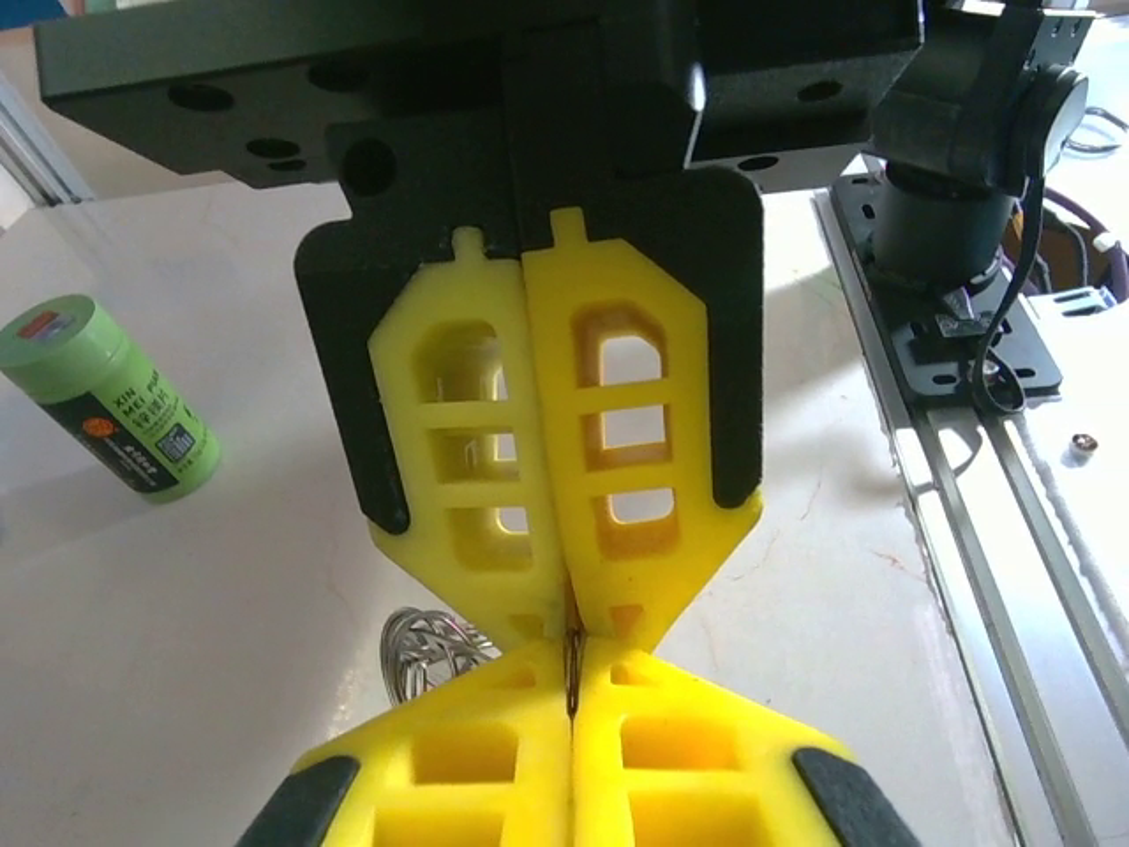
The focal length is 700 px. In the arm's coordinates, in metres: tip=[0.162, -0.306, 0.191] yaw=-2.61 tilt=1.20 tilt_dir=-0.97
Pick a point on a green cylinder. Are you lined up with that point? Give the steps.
Green cylinder: pixel (110, 397)
Going straight down, the gripper lands: below the picture
Gap right in the picture ≈ -0.239 m
Gap up in the picture ≈ 0.192 m
Picture right, in the arm's axes = (cos(yaw), sin(yaw)) = (cos(-2.61), sin(-2.61)) = (-0.862, -0.507)
Picture up, in the arm's axes = (-sin(yaw), cos(yaw)) = (0.507, -0.862)
Move = gap right * picture right + gap up * picture up = -0.239 * (-0.862, -0.507) + 0.192 * (0.507, -0.862) = (0.303, -0.044) m
Goal = tip + move = (0.162, -0.306) + (0.303, -0.044) = (0.465, -0.350) m
Distance to move = sqrt(0.303^2 + (-0.044)^2) = 0.306 m
Lined up (within 0.02 m)? 0.306 >= 0.02, so no
